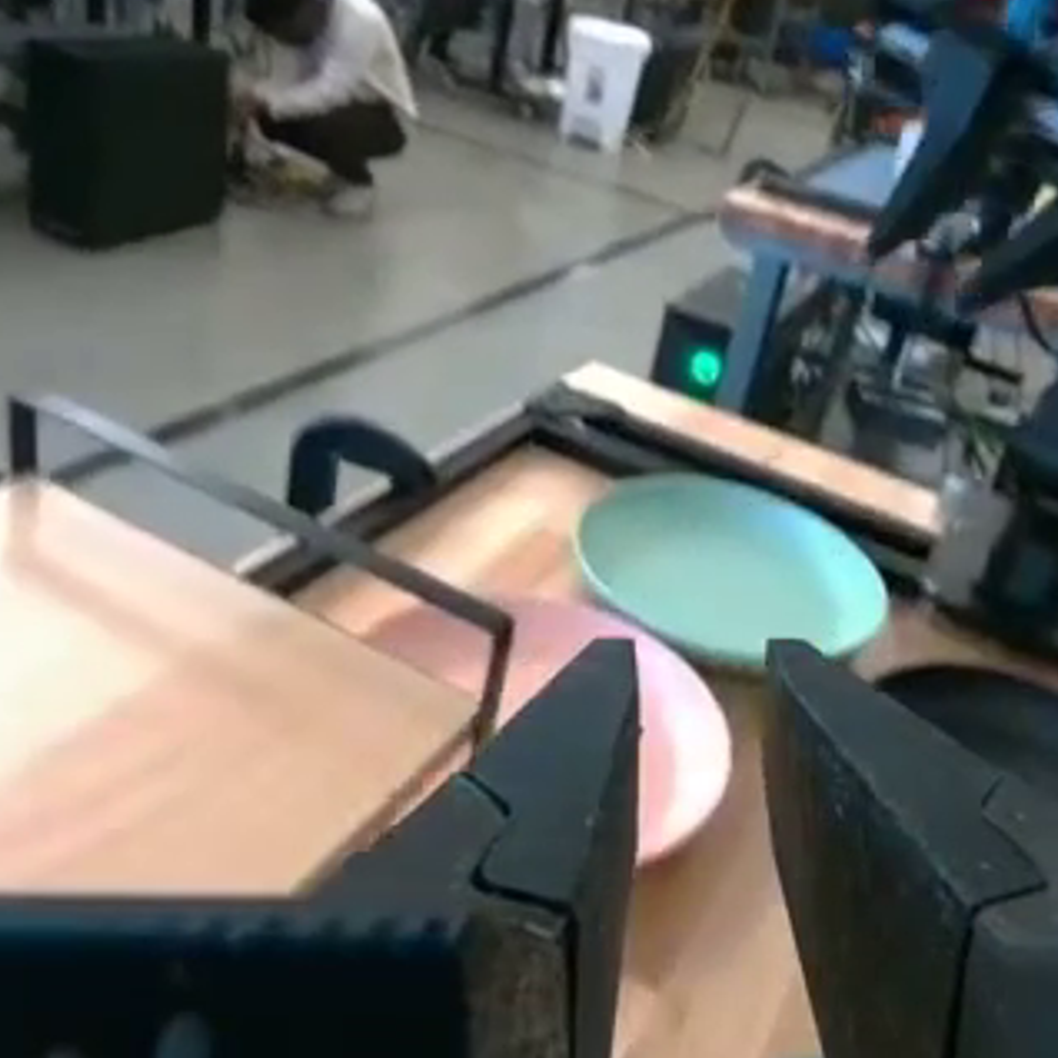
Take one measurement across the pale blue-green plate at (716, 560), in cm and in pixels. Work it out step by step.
Real size ≈ 19.3 cm
Edge pixels: (593, 504), (867, 641)
Apparent size = √((867 − 593)² + (641 − 504)²) = 306 px
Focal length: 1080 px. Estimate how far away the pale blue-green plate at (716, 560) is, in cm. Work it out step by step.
Depth = focal length × real size ÷ apparent size = 1080 × 19.3 ÷ 306 = 68.1 cm
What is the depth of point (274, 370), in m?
2.725
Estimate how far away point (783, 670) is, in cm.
9.8
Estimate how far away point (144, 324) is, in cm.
282.2
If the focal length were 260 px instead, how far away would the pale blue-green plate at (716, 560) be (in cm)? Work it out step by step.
Depth = focal length × real size ÷ apparent size = 260 × 19.3 ÷ 306 = 16.4 cm
